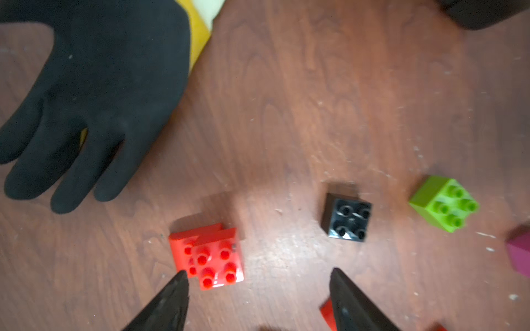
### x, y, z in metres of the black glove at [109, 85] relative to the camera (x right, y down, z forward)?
(-0.117, -0.061, 0.143)

